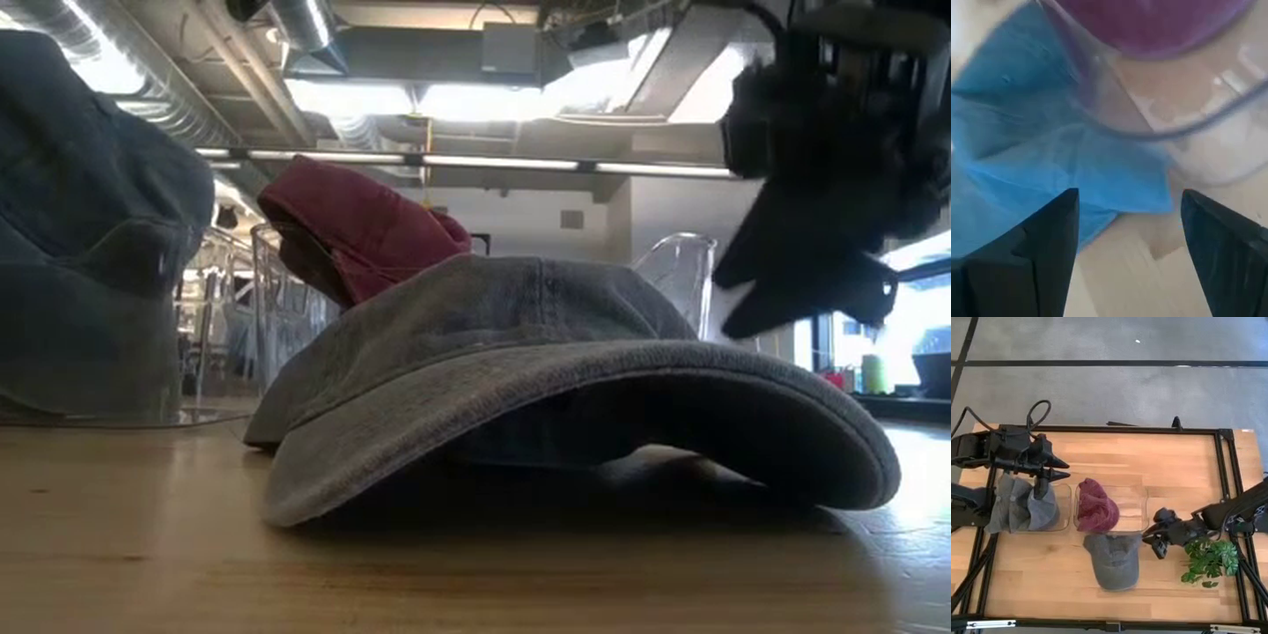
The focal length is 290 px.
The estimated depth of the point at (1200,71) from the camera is 7.5 in.
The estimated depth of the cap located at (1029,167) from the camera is 7.2 in.
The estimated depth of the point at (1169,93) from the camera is 7.7 in.
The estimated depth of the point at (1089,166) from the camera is 6.9 in.
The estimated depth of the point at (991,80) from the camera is 8.1 in.
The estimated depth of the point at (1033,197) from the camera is 7.6 in.
